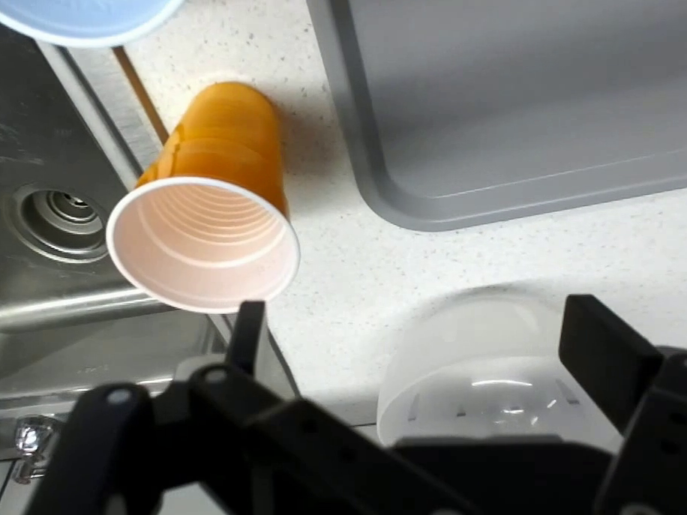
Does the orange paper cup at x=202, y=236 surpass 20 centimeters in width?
No

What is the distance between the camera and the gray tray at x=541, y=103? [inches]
13.1

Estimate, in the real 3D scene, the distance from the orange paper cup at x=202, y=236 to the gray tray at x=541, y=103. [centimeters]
22.0

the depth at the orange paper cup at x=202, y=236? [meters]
0.316

